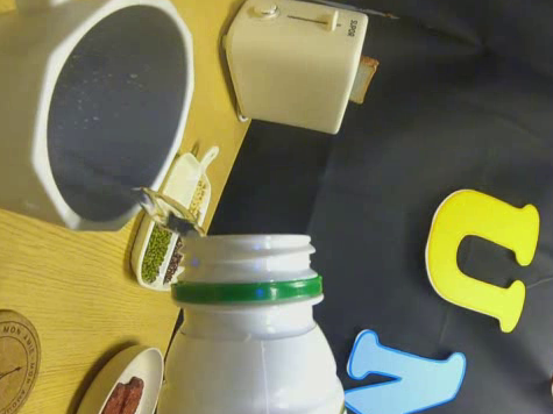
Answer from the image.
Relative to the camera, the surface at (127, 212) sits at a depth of 4 inches.
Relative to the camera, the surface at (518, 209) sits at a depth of 27 inches.
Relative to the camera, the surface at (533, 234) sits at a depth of 27 inches.
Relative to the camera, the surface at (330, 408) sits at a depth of 3 inches.
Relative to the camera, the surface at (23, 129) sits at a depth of 3 inches.
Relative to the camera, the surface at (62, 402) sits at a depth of 10 inches.
